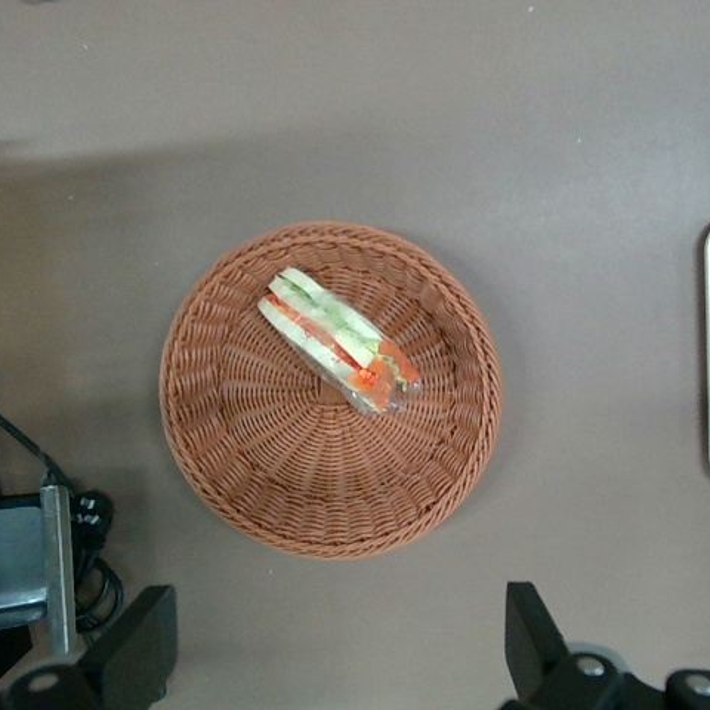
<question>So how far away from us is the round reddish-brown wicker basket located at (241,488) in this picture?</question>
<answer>About 51.2 centimetres.</answer>
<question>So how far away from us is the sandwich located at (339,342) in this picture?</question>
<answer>About 44.7 centimetres.</answer>
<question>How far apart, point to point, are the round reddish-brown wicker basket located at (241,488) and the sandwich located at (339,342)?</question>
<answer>About 17.4 centimetres.</answer>
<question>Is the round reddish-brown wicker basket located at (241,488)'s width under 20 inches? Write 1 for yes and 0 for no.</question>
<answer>1</answer>
